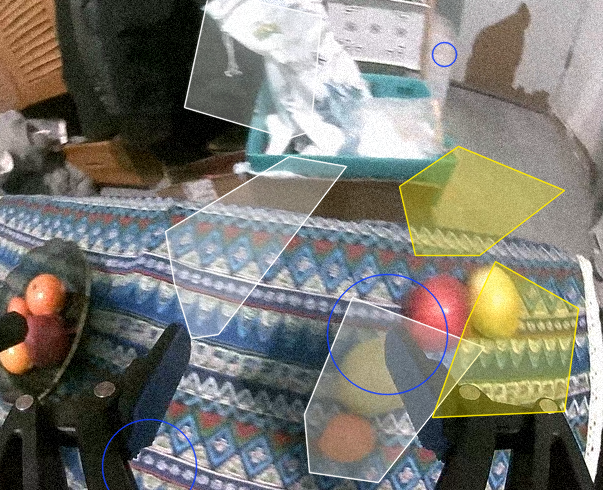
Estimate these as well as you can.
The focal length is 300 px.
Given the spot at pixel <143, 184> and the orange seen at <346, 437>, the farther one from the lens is the spot at pixel <143, 184>.
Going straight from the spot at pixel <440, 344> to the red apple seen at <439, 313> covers 3 cm.
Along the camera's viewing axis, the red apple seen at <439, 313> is 24 cm out.
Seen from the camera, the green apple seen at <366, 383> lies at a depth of 22 cm.
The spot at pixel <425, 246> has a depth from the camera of 32 cm.
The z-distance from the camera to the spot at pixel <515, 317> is 24 cm.
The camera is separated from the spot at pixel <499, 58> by 105 cm.
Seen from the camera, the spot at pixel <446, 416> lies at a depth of 6 cm.
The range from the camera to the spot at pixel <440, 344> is 24 cm.
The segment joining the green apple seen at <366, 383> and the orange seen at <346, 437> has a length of 5 cm.
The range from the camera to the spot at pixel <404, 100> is 41 cm.
